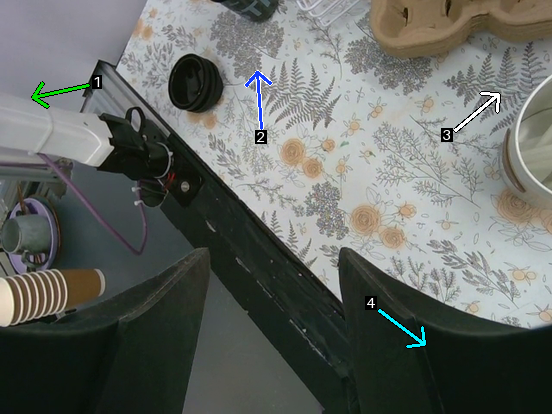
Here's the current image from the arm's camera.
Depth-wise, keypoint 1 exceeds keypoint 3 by 329 millimeters.
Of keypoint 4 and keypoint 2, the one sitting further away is keypoint 2.
